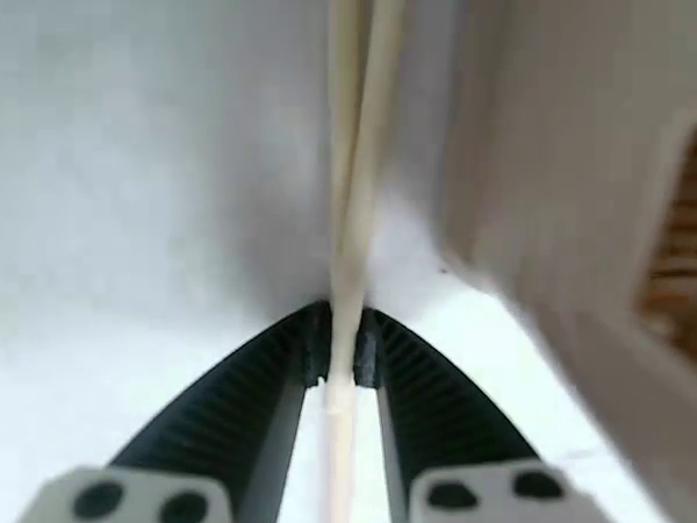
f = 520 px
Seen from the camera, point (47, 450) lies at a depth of 16 centimetres.
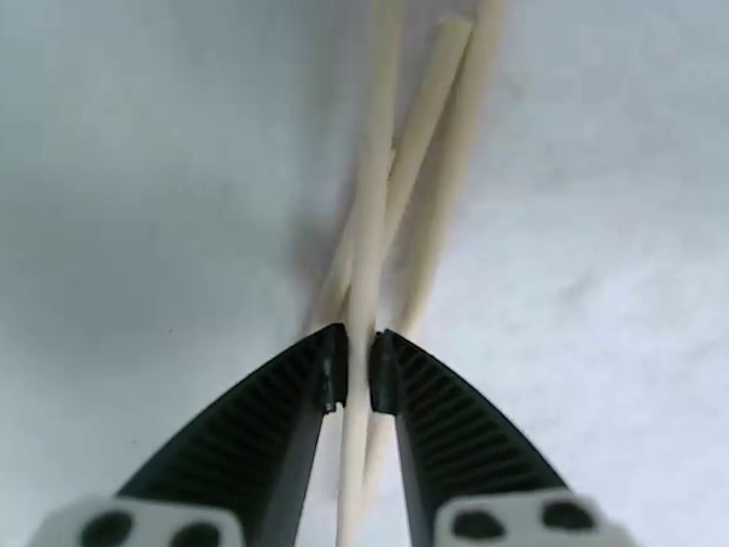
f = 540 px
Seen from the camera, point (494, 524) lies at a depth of 7 centimetres.
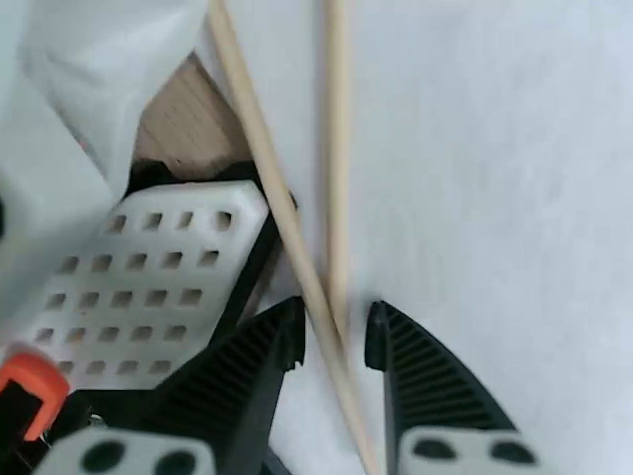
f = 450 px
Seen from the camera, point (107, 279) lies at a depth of 15 centimetres.
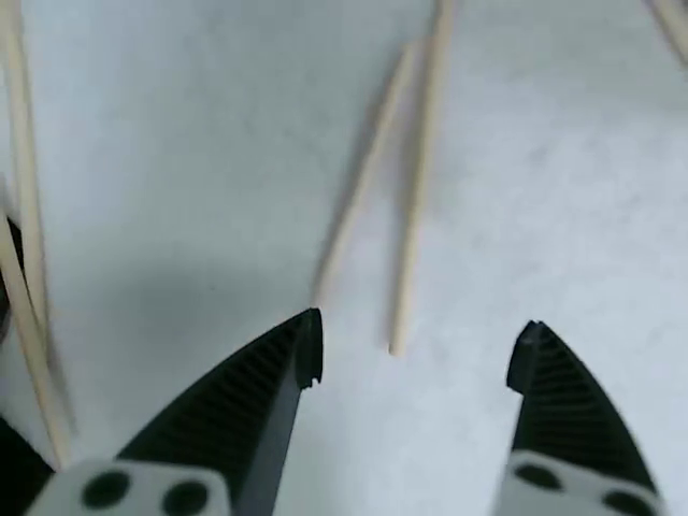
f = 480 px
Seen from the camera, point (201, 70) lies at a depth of 16 centimetres.
